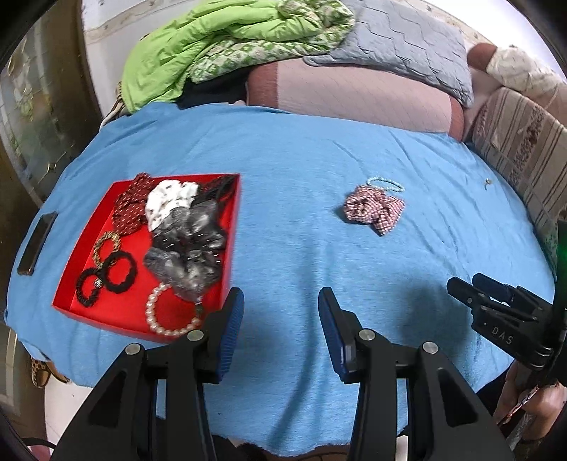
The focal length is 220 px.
- Find the distance between the point at column 415, row 338 and the camera. Answer in mm. A rough figure will do.
- Roughly 189mm from the viewpoint.
- Checking: how far is the point at column 421, row 258 from my camera right now (mm)? A rough figure will do.
- It's roughly 257mm from the lens.
- Seen from the camera, which is farther off, the point at column 207, row 340 or the point at column 282, row 102?
- The farther one is the point at column 282, row 102.
- Estimate the distance between the camera and the point at column 139, row 295. Answer in mm. A rough figure will do.
- Looks like 205mm.
- Could you estimate how far the point at column 325, row 344 is from the camera (mm)? A rough figure will do.
- Maybe 189mm.
